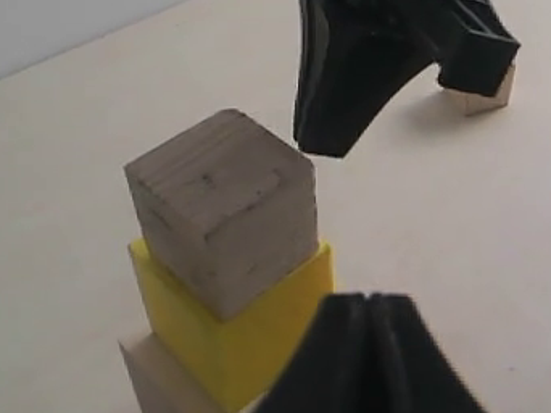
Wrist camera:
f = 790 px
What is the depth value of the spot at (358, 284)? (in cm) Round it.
50 cm
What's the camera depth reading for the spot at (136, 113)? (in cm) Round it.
64 cm
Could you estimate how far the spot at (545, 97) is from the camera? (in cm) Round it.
61 cm
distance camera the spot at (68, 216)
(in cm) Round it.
57 cm
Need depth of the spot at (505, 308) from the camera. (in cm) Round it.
47 cm
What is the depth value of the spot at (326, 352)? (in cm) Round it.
10 cm
